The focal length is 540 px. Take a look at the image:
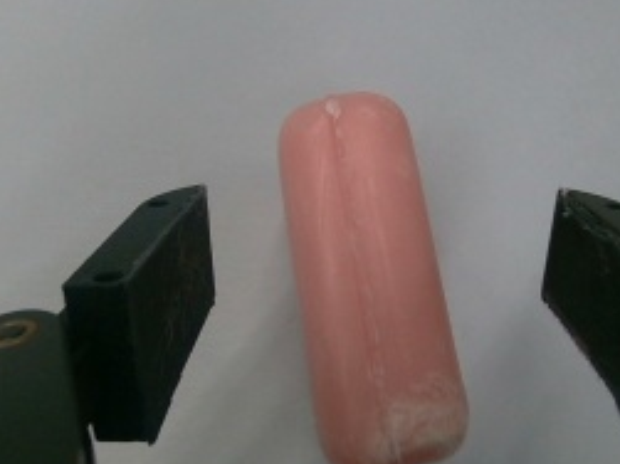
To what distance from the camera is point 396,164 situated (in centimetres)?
11.3

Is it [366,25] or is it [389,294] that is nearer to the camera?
[389,294]

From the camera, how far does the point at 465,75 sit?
0.175 meters

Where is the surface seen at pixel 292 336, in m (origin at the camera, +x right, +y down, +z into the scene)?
(-0.005, 0.030, 0.153)

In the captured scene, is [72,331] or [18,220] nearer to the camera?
[72,331]

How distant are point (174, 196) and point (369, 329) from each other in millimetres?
46

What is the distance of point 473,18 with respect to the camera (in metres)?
0.180

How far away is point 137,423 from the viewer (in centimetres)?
8.1

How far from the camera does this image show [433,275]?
0.109 metres

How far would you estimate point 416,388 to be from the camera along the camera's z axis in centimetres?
9.9

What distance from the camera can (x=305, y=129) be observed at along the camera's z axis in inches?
4.61

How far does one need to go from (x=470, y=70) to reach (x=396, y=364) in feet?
0.377

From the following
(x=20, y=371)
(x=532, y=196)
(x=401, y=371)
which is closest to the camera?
(x=20, y=371)

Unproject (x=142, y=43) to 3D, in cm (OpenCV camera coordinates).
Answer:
(-5.5, -6.2, 17.9)

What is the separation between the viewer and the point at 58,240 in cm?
16.2

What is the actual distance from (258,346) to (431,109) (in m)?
0.092

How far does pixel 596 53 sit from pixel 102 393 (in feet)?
0.598

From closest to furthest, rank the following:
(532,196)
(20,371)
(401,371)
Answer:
(20,371) < (401,371) < (532,196)

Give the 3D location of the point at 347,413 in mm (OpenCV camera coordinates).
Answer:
(7, 34, 99)

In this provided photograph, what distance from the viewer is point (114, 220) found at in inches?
6.41

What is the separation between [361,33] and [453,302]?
0.308ft

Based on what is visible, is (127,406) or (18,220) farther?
(18,220)

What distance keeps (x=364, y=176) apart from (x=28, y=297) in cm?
10.7
